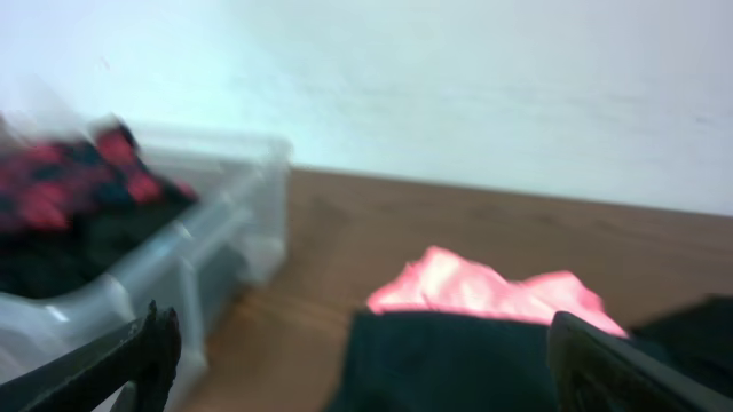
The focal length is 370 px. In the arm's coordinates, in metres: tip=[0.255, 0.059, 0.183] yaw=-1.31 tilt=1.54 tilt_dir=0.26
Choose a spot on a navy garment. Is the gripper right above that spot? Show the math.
Navy garment: at (458, 366)
Spot straight below the gripper: below the image
Offset right in the image ≈ 0.055 m
Offset up in the image ≈ 0.105 m
Image right, in the arm's axes = (cos(yaw), sin(yaw)) = (cos(-1.31), sin(-1.31)) = (0.258, -0.966)
Image up, in the arm's axes = (-sin(yaw), cos(yaw)) = (0.966, 0.258)
Move = offset right × image right + offset up × image up = 0.055 × (0.258, -0.966) + 0.105 × (0.966, 0.258) = (0.116, -0.026) m
Goal = tip + move = (0.255, 0.059) + (0.116, -0.026) = (0.371, 0.033) m
Length of the move = √(0.116² + (-0.026)²) = 0.119 m
Lined up (within 0.02 m)? 0.119 ≥ 0.02, so no
